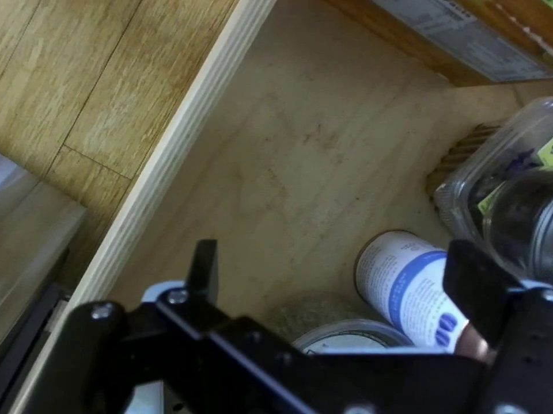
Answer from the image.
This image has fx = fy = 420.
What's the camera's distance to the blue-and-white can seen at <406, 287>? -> 0.276 m
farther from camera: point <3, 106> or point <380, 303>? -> Point <3, 106>
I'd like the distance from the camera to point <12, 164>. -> 0.753 m
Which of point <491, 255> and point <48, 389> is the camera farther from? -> Point <491, 255>
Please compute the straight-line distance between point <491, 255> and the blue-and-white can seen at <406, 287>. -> 0.059 m
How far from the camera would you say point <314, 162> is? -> 0.314 m
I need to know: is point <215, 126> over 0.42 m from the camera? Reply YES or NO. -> NO
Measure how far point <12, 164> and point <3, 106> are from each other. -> 0.106 m
